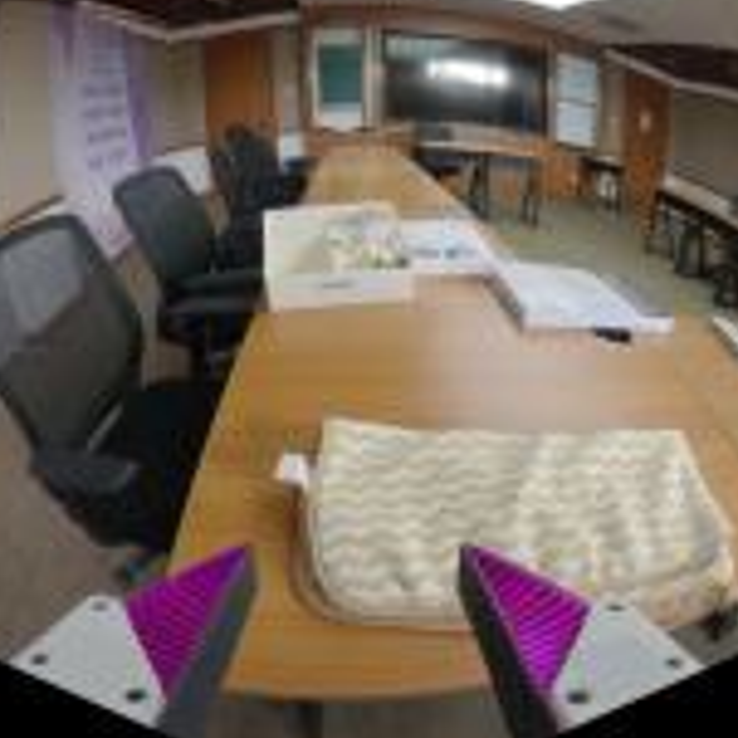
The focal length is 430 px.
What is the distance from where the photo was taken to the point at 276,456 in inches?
14.78

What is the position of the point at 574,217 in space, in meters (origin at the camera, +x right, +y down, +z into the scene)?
(2.477, -1.856, 4.524)

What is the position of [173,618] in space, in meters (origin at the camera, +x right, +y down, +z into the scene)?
(-0.051, 0.064, 0.089)

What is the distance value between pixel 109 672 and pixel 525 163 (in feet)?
14.402

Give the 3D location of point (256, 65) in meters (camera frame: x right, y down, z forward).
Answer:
(-1.410, -3.914, 4.310)

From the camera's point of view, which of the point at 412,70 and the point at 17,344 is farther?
the point at 412,70

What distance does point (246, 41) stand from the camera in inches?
160.62

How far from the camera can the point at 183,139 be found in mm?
4636

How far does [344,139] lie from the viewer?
16.372 feet

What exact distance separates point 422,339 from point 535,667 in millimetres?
485

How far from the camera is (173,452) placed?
823mm

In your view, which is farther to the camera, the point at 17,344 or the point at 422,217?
the point at 422,217

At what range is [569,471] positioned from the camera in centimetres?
31.0

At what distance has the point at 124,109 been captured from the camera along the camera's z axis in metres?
2.999

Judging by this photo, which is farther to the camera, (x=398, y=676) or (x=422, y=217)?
(x=422, y=217)

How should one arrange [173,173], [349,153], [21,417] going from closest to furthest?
[21,417], [173,173], [349,153]

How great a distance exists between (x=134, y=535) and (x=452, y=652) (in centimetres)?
64.8

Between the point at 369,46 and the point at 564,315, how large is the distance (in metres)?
5.445

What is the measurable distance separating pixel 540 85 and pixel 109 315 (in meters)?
6.062

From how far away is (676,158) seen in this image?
5067 millimetres

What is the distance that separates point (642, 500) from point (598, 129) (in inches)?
266.52

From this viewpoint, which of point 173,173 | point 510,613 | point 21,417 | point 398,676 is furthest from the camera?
point 173,173

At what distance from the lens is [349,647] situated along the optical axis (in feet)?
0.750
